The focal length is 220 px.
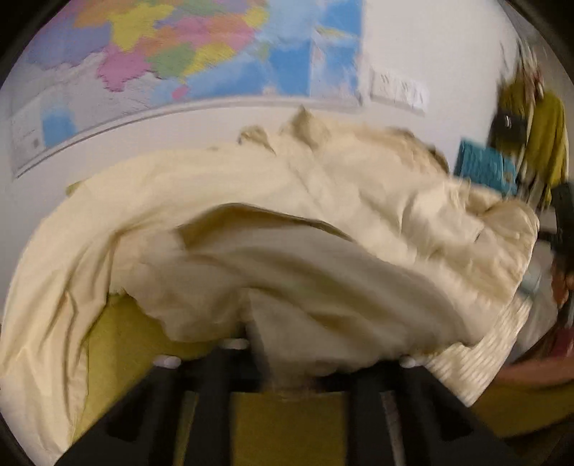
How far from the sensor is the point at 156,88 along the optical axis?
0.934 feet

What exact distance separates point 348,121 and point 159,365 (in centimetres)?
57.6

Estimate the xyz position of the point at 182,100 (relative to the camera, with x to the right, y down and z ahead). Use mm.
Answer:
(-206, -281, 325)

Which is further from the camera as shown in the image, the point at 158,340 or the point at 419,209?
the point at 419,209

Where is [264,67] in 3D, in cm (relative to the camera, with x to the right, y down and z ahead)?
(-4.7, -35.5, 33.4)

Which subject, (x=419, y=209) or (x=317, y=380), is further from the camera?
(x=419, y=209)

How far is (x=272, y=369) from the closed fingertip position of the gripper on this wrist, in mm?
62

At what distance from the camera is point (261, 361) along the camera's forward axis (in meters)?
0.072

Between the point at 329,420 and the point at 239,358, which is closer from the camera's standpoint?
the point at 239,358

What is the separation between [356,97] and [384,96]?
0.309ft

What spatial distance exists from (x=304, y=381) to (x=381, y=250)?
20.4cm

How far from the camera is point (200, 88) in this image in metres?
0.322

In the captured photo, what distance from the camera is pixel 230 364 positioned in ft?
0.225

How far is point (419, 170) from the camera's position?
14.51 inches

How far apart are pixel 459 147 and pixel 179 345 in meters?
1.079

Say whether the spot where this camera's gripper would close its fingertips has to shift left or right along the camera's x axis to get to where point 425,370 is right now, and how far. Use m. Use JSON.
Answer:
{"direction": "right", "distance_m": 0.049}

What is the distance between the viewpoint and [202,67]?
11.57 inches

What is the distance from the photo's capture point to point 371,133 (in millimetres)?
424

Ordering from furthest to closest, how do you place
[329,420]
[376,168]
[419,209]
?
1. [376,168]
2. [419,209]
3. [329,420]

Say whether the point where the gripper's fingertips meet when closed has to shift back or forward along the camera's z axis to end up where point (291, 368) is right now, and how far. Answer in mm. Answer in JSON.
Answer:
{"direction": "back", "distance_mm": 62}

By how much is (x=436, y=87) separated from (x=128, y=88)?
32.86 inches

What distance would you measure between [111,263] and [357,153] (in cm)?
42.9

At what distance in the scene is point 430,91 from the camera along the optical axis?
45.9 centimetres

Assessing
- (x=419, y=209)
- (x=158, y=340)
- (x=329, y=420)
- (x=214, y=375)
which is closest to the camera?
(x=214, y=375)

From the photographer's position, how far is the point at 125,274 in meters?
0.166

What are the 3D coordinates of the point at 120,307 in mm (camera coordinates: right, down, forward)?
(-167, 62, 167)

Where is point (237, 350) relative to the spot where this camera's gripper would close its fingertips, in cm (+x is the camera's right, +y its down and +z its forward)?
(-1.9, 0.5, -5.5)
